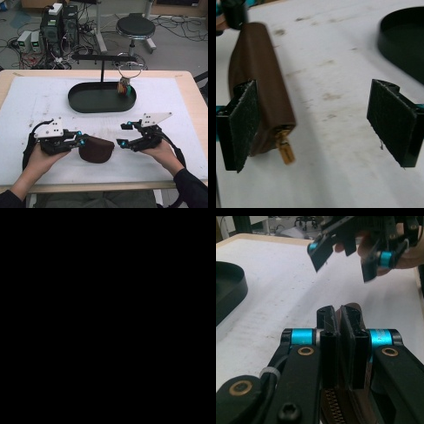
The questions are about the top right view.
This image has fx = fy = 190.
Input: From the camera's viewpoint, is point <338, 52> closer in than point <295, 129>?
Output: no
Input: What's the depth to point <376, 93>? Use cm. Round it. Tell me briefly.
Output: Depth: 11cm.
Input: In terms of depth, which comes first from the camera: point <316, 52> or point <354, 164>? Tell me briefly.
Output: I'd say point <354, 164>.
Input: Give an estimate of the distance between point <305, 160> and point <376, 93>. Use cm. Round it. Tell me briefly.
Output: About 10cm, straight-line.
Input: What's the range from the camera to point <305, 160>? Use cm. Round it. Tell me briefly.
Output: 18cm from the camera.
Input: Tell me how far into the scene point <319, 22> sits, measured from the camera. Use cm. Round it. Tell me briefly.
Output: 39cm.
